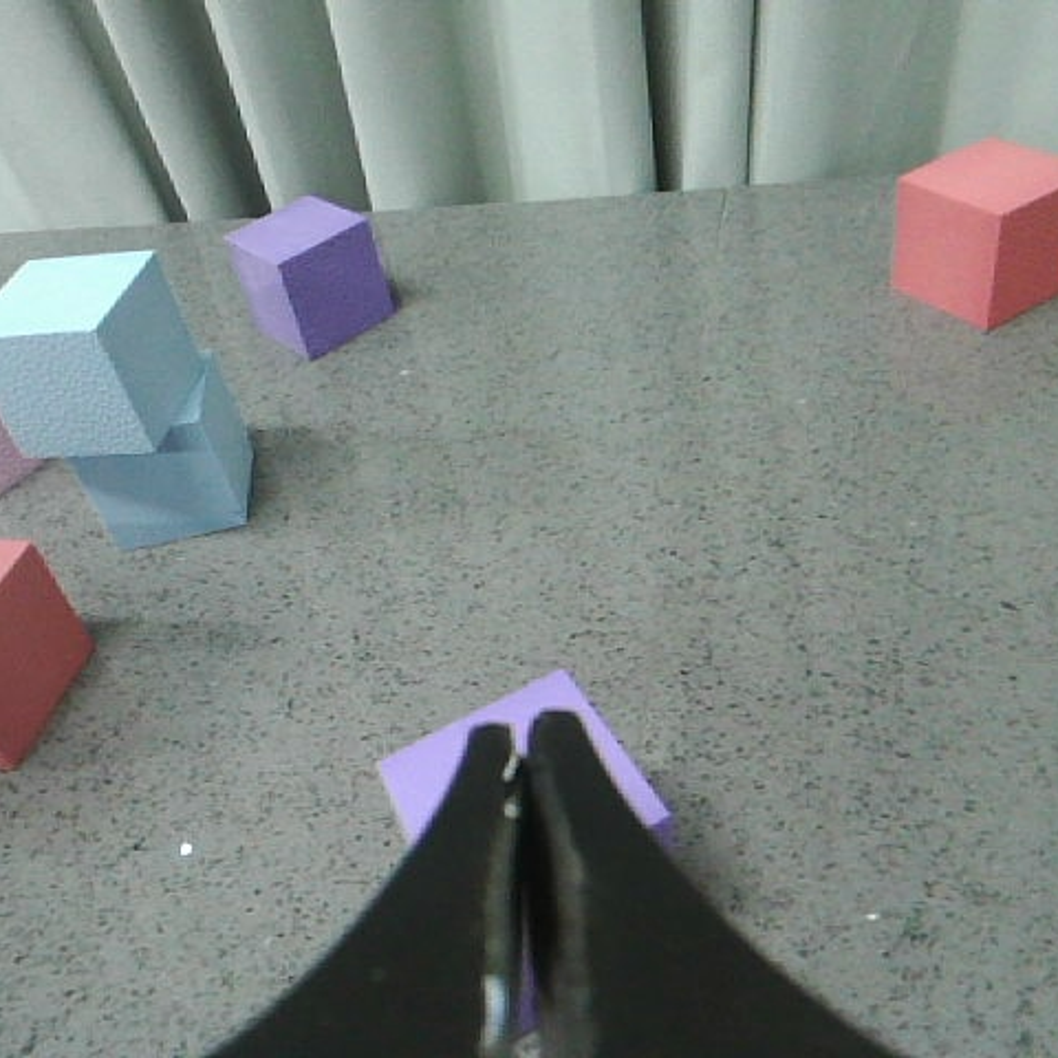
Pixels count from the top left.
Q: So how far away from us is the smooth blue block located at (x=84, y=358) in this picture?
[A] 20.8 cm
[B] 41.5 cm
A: B
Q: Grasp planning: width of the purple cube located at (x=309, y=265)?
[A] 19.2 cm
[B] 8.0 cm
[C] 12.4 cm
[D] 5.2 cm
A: B
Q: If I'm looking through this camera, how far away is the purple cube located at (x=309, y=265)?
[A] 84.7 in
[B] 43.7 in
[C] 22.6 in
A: C
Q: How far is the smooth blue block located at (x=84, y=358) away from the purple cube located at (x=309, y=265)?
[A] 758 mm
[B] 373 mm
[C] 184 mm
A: C
